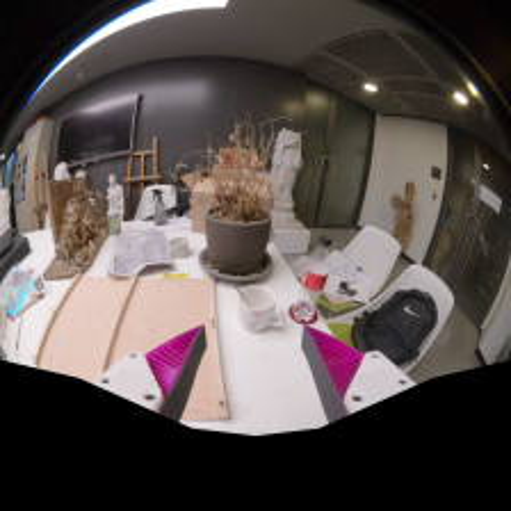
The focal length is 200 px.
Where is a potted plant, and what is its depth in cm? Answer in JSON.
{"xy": [238, 224], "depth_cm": 56.8}
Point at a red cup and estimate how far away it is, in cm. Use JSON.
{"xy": [315, 281], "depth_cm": 45.3}
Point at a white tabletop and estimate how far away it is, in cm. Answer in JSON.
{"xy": [263, 377], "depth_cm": 36.4}
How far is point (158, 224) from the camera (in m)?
1.02
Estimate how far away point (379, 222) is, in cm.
336.8
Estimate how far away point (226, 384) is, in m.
0.34
